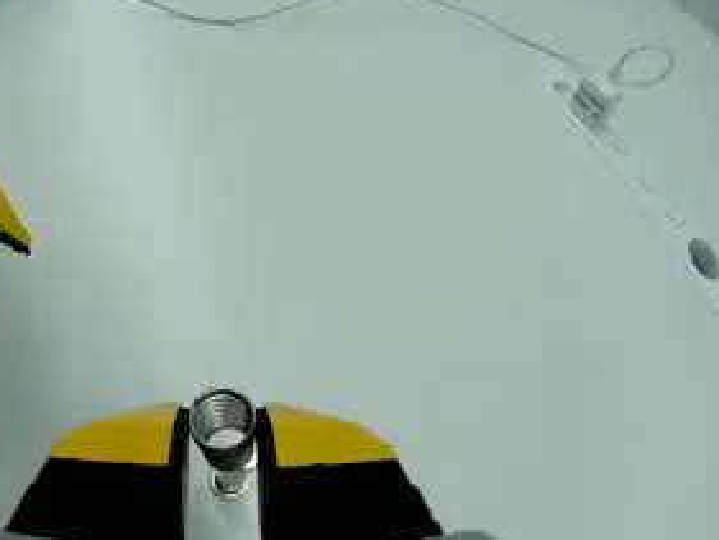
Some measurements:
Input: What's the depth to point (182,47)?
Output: 14.8 in.
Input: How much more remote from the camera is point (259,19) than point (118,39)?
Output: 2.3 in.
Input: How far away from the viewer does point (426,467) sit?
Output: 9.9 in.
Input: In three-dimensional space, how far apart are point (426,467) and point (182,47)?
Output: 13.4 in.
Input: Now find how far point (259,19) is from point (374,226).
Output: 9.1 in.
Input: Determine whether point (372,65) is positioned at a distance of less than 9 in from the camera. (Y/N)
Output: N.
